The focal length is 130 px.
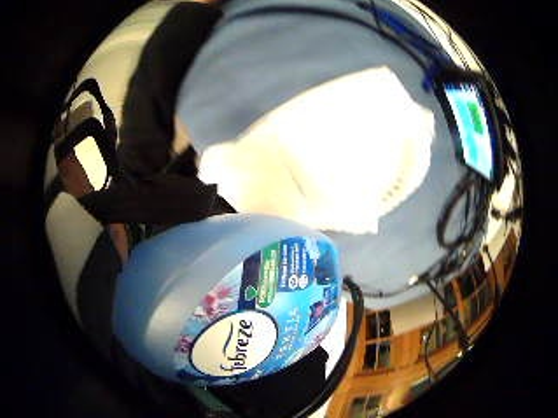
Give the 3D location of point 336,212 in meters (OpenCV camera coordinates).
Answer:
(0.071, 0.005, 0.158)

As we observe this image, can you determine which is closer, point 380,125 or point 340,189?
point 380,125

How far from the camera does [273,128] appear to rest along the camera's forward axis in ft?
0.407

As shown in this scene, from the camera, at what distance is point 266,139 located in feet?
0.434

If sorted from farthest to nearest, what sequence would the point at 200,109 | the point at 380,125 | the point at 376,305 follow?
the point at 376,305
the point at 200,109
the point at 380,125

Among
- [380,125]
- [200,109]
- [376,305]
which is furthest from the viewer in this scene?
[376,305]

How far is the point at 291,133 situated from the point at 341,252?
0.209 meters

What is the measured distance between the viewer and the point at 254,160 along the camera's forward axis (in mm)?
149

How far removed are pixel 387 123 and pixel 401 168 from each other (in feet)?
0.170

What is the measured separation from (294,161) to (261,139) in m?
0.044

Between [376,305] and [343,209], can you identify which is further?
[376,305]

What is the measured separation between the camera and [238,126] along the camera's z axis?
143mm

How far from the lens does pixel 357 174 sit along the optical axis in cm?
12.6

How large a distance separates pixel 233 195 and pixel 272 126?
0.104 metres

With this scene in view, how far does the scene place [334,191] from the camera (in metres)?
0.143

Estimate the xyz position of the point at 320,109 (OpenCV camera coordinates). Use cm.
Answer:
(3.9, -9.3, 10.2)

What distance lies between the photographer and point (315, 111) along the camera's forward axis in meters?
0.105

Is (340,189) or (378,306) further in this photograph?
(378,306)

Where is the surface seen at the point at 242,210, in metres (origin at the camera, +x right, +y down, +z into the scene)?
(-0.053, 0.003, 0.193)

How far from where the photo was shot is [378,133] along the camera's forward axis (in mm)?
97

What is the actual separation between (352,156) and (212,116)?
17.8 cm

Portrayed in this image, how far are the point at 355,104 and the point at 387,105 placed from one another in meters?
0.033

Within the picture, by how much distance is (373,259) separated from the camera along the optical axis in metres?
0.212
